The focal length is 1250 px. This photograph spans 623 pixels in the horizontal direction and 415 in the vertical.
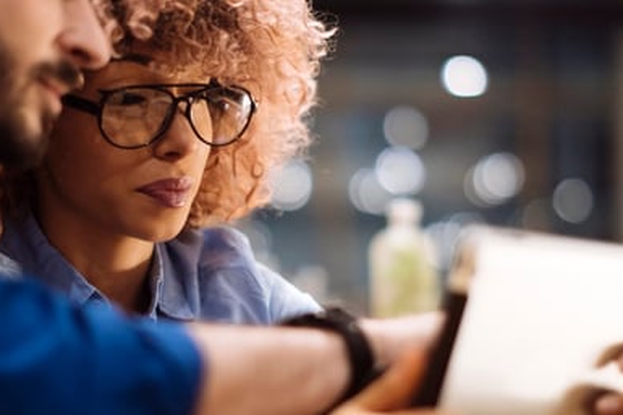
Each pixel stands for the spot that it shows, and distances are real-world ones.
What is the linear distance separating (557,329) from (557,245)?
2.8 inches

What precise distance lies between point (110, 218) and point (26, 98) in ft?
1.60

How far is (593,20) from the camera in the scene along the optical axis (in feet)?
29.7

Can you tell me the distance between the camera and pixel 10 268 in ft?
4.74

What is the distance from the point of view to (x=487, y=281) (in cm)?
100

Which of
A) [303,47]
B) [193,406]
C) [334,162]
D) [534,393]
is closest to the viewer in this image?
[193,406]

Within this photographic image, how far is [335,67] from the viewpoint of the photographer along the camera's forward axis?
11801mm

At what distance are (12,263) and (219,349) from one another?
0.63 meters

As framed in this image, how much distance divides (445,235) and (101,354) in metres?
8.15

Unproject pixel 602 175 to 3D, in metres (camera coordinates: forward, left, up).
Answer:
(13.35, -3.10, 0.33)

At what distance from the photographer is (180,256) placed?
171 centimetres

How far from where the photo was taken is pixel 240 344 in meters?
0.92

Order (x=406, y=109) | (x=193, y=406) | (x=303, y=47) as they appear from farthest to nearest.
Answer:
(x=406, y=109) > (x=303, y=47) > (x=193, y=406)

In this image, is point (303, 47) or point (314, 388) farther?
point (303, 47)

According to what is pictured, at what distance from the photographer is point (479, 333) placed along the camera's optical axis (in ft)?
3.33

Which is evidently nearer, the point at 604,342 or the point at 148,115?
the point at 604,342

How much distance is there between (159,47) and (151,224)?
9.6 inches

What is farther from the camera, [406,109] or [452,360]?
[406,109]

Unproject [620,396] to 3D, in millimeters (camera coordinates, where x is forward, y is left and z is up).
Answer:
(1132, -279, -171)

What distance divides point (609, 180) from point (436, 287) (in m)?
8.57

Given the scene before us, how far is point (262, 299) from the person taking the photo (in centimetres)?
171

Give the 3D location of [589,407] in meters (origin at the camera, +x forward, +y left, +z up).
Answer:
(1.13, -0.25, -0.18)

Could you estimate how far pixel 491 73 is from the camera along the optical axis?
512 inches
